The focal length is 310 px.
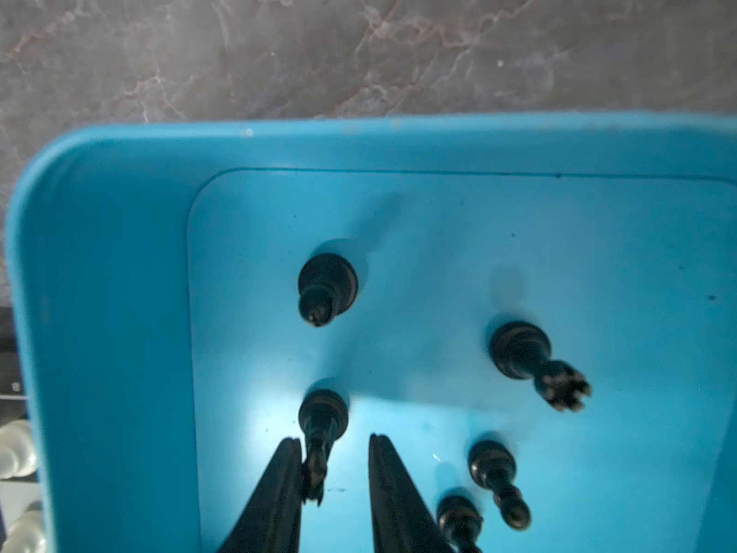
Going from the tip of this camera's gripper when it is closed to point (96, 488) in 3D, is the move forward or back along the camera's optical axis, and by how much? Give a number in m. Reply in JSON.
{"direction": "back", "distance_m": 0.030}

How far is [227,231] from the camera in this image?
100 mm

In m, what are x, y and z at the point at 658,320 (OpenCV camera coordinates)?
(0.090, 0.013, 0.109)

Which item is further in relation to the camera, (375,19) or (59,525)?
(375,19)

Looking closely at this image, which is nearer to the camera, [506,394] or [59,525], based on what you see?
[59,525]

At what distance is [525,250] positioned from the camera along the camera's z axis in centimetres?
10.4

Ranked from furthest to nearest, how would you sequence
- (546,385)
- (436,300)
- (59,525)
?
(436,300) → (546,385) → (59,525)

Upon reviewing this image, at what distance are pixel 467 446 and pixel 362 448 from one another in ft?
0.122

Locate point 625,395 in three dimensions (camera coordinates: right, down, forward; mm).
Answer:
(84, 37, 114)

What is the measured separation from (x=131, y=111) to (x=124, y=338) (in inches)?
2.89

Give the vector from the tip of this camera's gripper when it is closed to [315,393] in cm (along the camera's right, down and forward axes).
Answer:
(-0.7, -1.1, 1.6)

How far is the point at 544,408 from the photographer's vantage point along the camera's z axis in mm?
114

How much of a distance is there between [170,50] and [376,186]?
0.078 meters

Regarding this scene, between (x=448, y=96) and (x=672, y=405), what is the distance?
0.389 feet

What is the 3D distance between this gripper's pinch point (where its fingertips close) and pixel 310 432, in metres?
0.008

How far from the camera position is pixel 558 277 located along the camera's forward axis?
0.347ft

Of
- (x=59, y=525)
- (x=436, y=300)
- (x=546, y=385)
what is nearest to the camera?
(x=59, y=525)

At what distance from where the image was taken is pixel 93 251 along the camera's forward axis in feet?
0.199

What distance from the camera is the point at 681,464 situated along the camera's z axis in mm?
118

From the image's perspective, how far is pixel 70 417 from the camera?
0.057 metres

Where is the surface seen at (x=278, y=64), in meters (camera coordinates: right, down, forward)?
(-0.029, -0.063, 0.095)

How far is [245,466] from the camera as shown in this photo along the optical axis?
0.115 m

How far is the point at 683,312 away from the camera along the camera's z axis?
0.109m

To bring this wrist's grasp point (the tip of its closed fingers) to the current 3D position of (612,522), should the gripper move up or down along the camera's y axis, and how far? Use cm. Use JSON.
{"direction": "down", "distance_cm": 3.2}

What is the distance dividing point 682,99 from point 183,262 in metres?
0.159

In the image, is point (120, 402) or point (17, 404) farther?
point (17, 404)

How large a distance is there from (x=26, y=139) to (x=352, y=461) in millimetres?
160
